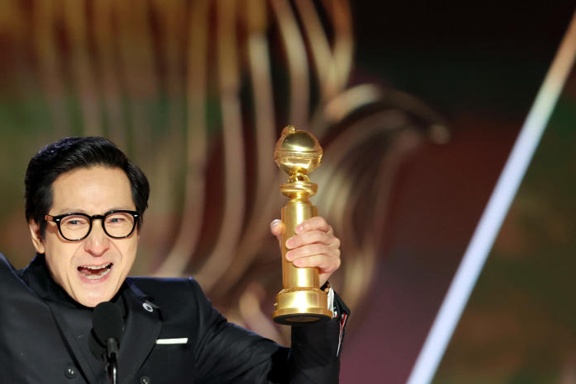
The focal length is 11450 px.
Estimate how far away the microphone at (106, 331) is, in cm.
1589.2
